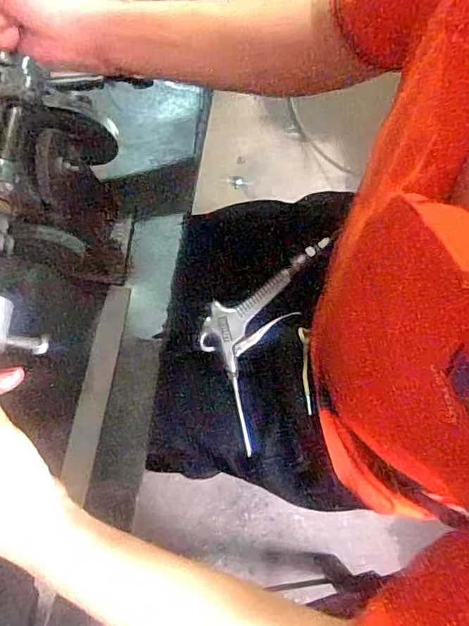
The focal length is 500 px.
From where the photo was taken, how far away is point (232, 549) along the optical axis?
3.190ft

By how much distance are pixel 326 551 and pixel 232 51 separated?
88.1 cm

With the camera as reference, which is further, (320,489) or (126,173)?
(320,489)

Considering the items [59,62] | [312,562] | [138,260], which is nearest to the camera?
[59,62]

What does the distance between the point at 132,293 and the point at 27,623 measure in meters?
0.286

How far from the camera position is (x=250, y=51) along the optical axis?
1.409 ft

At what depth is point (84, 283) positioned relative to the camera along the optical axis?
46.1cm

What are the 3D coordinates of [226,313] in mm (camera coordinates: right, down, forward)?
(-9, 0, 558)

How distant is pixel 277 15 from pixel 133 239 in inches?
9.09

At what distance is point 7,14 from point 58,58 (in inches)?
1.72

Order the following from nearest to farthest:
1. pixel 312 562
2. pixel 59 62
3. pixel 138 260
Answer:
pixel 59 62 < pixel 138 260 < pixel 312 562

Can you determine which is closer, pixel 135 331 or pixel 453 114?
pixel 453 114

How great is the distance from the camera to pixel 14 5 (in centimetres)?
37.4

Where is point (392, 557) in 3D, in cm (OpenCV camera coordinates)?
(29.2, 45.0, 92.5)

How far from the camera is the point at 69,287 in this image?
455 mm

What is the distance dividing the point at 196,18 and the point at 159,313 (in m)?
0.252

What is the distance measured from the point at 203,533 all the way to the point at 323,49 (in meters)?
0.863

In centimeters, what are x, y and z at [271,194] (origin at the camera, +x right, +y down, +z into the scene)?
(9.0, -28.8, 121.5)

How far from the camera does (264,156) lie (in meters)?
1.214

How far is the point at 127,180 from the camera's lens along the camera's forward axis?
1.643 ft

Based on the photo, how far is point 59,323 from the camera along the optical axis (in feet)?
1.470

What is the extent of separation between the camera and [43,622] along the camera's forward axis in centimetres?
40.5

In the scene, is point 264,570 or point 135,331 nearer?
point 135,331
